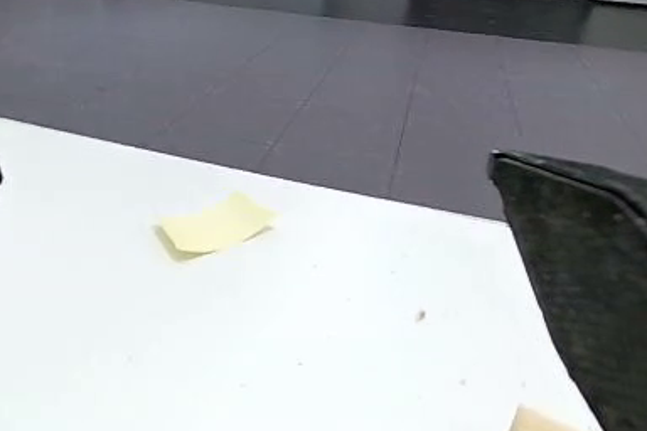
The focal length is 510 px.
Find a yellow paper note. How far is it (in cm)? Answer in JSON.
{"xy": [218, 226], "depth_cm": 42.1}
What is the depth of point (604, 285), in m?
0.068
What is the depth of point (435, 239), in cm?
41.6
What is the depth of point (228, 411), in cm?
27.0
